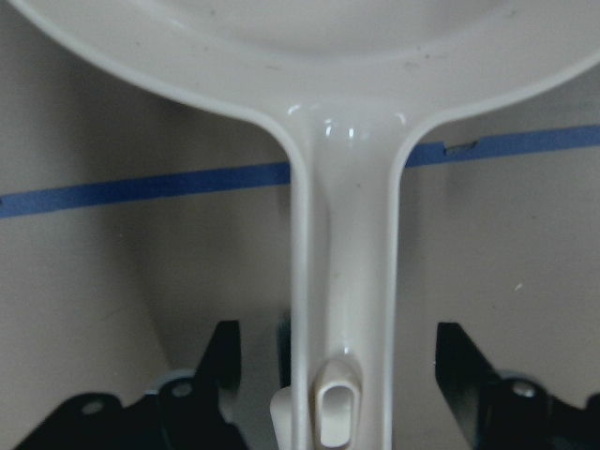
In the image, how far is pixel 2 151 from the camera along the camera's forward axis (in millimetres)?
174

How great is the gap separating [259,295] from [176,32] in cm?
11.8

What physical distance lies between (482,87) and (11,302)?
0.214 metres

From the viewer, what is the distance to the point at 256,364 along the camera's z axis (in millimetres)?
219

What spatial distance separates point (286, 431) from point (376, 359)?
62 mm

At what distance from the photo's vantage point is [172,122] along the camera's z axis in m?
0.175

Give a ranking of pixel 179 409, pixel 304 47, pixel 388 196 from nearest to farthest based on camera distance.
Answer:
pixel 179 409
pixel 388 196
pixel 304 47

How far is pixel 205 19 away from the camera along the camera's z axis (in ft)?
0.491

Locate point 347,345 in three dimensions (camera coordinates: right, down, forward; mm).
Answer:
(14, 38, 137)

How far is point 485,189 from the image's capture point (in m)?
0.196

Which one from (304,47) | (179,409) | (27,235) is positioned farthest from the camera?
(27,235)

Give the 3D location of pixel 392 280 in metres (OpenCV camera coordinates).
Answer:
(0.030, 0.020, 0.149)

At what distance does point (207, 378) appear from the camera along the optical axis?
108 mm

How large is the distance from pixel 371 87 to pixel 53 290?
16.4 cm

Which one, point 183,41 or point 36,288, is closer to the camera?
point 183,41

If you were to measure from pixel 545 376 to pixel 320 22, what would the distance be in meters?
0.216

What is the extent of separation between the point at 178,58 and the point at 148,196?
0.069 metres

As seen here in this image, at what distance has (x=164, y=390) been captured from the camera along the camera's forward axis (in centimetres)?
10.3

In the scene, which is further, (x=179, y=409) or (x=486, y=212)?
(x=486, y=212)

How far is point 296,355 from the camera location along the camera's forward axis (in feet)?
0.447

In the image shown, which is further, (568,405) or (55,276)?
(55,276)

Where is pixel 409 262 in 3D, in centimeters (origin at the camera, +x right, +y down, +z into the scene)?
(5.0, 1.9, 20.6)

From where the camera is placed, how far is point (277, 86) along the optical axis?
0.143 m
